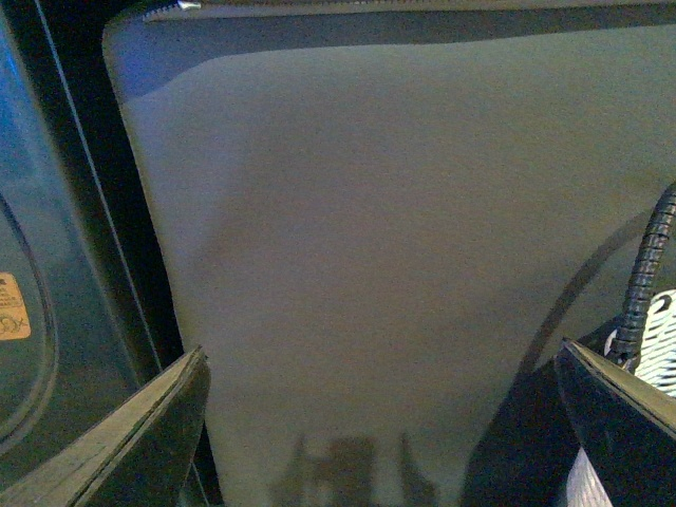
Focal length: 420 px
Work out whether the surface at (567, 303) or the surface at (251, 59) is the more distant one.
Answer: The surface at (567, 303).
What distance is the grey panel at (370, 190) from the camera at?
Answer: Approx. 0.259 m.
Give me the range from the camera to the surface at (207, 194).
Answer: Approx. 0.265 m.
